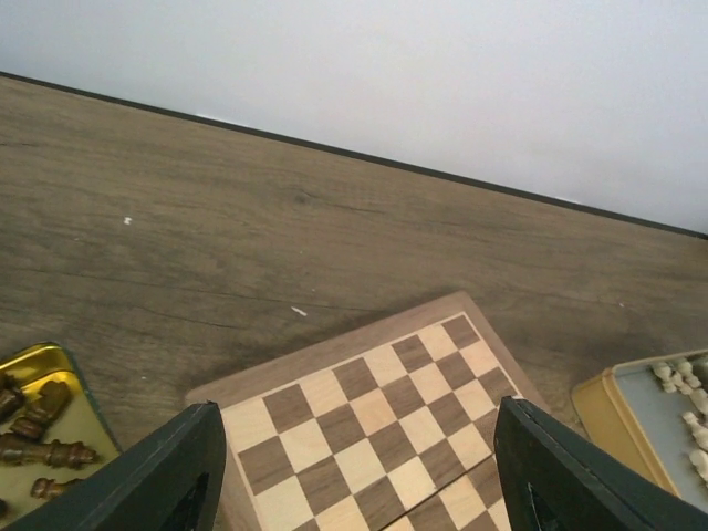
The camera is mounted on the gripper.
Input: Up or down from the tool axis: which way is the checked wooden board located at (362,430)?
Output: down
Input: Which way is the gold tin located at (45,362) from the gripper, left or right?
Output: left
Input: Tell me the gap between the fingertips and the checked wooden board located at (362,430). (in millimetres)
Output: approx. 256 mm
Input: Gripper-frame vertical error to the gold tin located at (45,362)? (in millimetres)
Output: 108 mm down
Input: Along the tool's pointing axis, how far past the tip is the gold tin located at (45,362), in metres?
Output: approx. 0.166 m
